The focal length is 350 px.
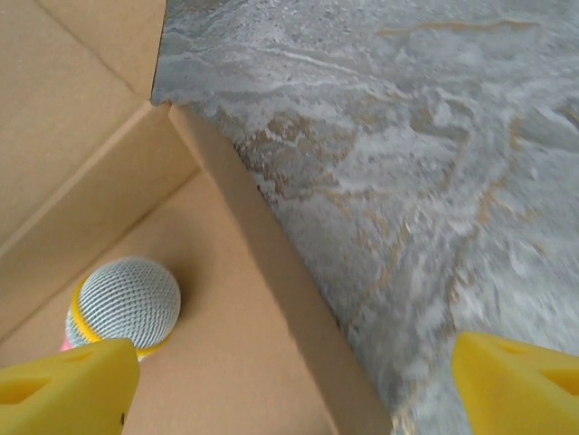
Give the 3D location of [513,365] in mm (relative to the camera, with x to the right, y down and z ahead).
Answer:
(45, 30, 71)

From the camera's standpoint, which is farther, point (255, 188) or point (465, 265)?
point (255, 188)

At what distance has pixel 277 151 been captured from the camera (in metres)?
0.19

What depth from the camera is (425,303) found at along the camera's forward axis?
0.497 ft

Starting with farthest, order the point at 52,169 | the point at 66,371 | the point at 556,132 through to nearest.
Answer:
the point at 52,169, the point at 556,132, the point at 66,371

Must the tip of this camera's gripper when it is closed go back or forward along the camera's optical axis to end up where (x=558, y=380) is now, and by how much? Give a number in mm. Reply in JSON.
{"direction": "back", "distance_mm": 22}

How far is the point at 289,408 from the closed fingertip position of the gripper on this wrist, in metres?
0.10

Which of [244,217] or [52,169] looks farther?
[52,169]

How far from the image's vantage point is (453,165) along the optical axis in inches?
6.02

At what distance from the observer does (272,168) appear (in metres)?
0.19

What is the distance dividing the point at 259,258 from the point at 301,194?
0.06 m

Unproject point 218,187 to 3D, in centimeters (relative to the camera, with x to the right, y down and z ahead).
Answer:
(-2.8, -1.2, 13.7)

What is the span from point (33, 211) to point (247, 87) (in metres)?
0.13

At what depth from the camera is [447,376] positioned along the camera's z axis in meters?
0.14

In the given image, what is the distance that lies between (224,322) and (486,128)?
15.7cm

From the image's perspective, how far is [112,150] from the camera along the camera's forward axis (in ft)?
0.56

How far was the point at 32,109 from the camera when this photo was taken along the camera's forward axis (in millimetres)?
152

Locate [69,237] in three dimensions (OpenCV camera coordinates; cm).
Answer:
(-13.1, 1.2, 20.8)

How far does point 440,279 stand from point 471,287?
0.01 meters

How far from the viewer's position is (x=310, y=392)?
0.545ft

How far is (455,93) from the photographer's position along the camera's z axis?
6.13 inches

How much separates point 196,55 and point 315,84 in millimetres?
86

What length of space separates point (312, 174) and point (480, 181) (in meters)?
0.08

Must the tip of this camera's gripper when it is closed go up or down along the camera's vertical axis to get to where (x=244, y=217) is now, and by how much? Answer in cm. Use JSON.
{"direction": "up", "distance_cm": 3.5}

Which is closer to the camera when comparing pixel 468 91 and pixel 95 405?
pixel 95 405

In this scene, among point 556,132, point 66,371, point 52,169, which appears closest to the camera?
point 66,371

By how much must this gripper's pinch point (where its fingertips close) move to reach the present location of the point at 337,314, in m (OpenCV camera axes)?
(0.021, 0.010, 0.073)
